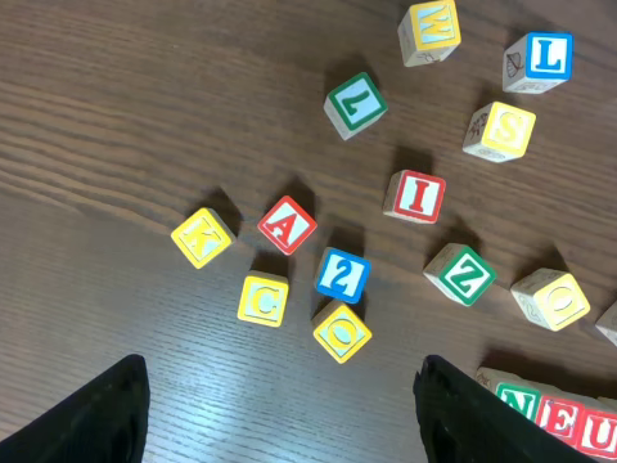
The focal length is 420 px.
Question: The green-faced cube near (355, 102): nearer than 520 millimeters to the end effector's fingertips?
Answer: yes

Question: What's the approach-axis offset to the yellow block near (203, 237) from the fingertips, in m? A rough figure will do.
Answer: 0.18 meters

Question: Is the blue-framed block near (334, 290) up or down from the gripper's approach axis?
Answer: down

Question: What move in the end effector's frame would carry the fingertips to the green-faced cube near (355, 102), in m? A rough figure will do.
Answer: 0.05 meters to the right, 0.03 meters up, 0.21 meters forward

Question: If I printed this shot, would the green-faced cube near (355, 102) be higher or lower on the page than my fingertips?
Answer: higher

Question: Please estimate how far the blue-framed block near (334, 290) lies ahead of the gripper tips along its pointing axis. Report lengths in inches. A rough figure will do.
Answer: 6 inches

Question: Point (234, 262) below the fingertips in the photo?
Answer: no

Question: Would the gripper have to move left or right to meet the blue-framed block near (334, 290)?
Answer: right

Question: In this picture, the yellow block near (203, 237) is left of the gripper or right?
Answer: left

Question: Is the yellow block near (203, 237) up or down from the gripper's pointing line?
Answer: down

